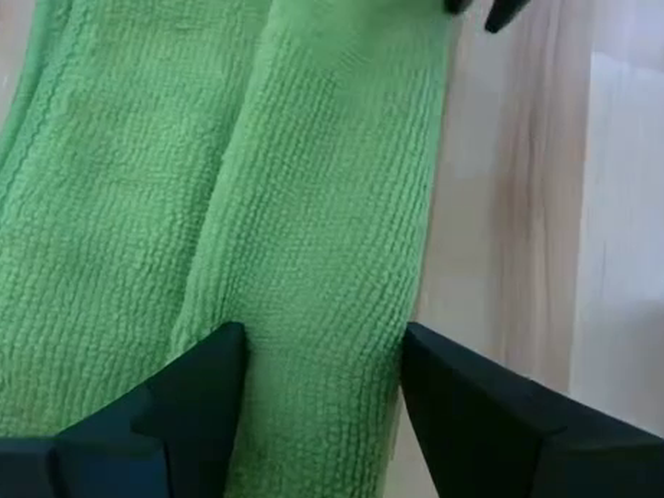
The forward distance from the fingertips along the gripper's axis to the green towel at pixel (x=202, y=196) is 1.6 cm.
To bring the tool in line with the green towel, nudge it left.
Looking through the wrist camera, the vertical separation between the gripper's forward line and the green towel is 3.2 cm up.
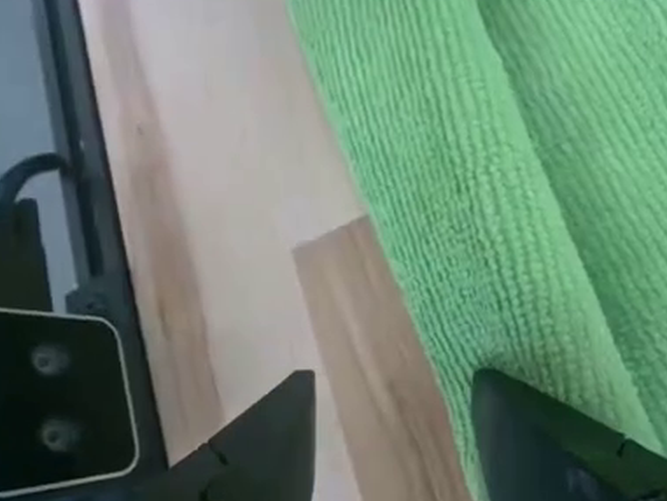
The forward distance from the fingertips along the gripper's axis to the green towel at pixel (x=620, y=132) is 2.0 cm.
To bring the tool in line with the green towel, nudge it right.
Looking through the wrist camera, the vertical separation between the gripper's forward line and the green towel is 4.6 cm up.
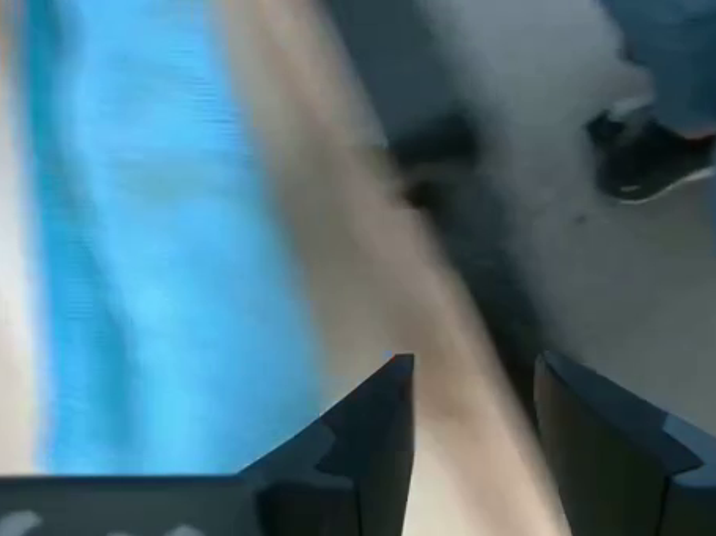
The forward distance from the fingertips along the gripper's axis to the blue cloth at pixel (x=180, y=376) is 4.3 cm.
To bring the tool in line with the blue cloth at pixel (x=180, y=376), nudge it left.
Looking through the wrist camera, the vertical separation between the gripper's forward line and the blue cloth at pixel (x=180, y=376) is 2.5 cm down.
